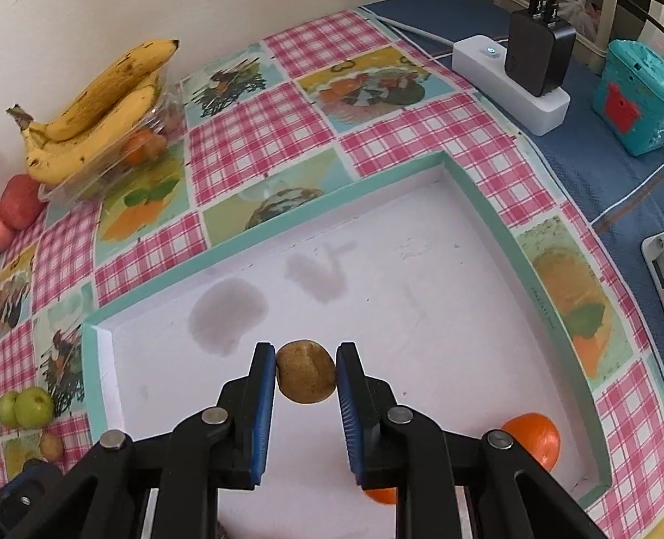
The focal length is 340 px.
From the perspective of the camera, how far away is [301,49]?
318mm

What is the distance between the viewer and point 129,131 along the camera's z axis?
0.234 meters

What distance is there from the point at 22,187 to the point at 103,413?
1.129 ft

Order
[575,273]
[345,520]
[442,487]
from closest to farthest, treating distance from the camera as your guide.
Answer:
[442,487], [345,520], [575,273]

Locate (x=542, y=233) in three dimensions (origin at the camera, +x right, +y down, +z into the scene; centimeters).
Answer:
(14.0, -2.3, 18.9)

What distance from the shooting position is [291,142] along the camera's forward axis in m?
0.247

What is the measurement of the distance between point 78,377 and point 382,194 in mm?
287

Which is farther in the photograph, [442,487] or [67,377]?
[67,377]

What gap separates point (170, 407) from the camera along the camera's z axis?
7.47 inches

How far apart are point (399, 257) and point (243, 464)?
15.7cm

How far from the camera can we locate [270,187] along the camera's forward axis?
0.773ft

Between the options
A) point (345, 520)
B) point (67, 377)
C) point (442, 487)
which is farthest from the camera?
point (67, 377)

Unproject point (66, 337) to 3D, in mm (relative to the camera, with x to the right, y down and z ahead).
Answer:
(-244, 65, 233)

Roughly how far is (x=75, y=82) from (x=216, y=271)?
0.352 meters

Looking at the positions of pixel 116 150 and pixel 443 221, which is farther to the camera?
pixel 116 150

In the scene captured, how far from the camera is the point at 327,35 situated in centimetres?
31.8

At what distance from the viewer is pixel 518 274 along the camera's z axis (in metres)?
0.166

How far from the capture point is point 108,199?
0.940 ft

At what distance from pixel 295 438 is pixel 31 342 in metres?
0.304

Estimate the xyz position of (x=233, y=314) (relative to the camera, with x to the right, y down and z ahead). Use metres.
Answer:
(-0.063, 0.029, 0.207)

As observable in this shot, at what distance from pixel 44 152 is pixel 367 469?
15.13 inches

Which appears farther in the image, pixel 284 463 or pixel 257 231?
pixel 257 231

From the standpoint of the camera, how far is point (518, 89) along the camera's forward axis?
0.207 meters
